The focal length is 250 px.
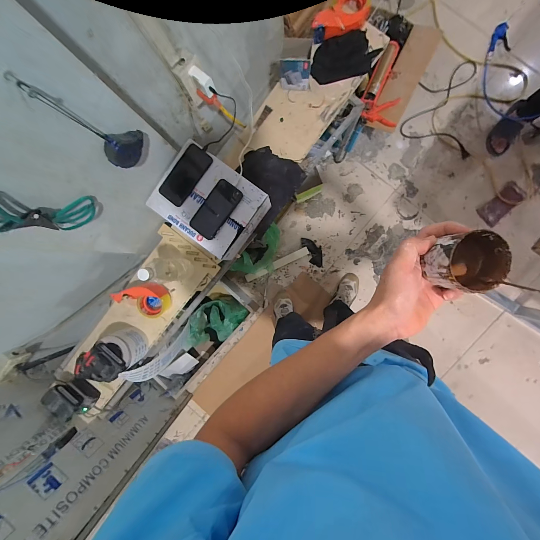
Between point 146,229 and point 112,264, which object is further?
point 112,264

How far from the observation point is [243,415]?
0.29m

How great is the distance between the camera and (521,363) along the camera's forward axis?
123.8 centimetres

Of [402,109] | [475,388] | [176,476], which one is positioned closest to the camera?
[176,476]

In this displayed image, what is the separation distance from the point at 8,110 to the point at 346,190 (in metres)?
1.25

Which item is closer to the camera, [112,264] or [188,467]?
[188,467]

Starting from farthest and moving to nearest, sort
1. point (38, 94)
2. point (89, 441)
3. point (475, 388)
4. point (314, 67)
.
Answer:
point (475, 388), point (89, 441), point (314, 67), point (38, 94)

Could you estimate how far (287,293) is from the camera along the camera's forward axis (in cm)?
136.3

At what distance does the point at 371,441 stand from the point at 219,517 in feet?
0.43

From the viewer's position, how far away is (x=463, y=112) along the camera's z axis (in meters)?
1.24

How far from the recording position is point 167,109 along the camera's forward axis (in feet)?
2.37

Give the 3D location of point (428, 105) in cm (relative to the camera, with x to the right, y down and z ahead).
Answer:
(79.0, -82.1, 126.6)

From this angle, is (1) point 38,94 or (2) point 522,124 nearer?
(1) point 38,94

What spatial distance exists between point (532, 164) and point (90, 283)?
82.25 inches

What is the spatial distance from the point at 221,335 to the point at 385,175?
1158 millimetres

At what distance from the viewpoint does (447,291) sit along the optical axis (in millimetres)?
302

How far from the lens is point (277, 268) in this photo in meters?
1.38

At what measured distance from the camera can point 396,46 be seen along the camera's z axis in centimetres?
101.8

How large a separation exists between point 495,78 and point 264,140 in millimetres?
1320

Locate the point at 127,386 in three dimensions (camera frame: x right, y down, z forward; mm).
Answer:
(-587, 481, 1039)

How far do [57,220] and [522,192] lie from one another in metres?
1.83

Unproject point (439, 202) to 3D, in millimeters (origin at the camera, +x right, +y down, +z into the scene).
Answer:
(854, -340, 1278)

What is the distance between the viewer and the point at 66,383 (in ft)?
2.96
